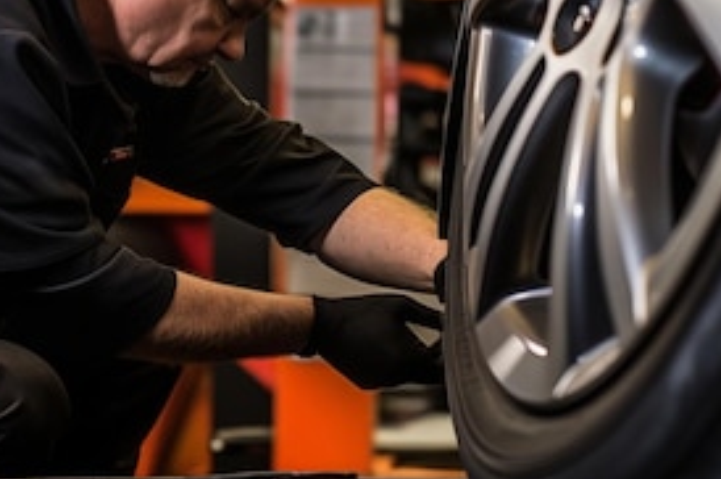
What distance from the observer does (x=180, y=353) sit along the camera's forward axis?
5.47 feet

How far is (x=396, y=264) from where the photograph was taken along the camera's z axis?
6.33ft

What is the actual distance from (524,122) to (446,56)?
3808 mm

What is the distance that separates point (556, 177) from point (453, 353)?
129 mm

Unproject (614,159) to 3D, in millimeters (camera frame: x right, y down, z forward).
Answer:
(130, -41, 879)

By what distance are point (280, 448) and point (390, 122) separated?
102 cm

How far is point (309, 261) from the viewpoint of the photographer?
3126mm

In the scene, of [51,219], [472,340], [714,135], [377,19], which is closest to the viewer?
[714,135]

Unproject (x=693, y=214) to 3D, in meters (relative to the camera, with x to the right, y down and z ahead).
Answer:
(0.14, -0.01, 0.74)

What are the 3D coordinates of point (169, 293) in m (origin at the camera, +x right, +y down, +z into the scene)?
(-0.18, 0.05, 1.63)

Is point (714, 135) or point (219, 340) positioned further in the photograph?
point (219, 340)

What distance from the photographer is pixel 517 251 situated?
1079 millimetres

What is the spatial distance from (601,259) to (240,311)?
875 millimetres

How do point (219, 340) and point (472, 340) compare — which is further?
point (219, 340)

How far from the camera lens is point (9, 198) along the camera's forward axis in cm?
151

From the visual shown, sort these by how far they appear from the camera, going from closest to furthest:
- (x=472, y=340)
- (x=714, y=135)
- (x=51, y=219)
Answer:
(x=714, y=135), (x=472, y=340), (x=51, y=219)

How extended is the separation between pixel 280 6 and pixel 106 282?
250 cm

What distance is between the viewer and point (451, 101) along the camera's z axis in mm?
1289

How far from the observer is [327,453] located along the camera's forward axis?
3385mm

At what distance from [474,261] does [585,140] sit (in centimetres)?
18

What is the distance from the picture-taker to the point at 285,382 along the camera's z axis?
339 cm

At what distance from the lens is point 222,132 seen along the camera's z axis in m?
2.05

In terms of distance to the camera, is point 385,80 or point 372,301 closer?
point 372,301
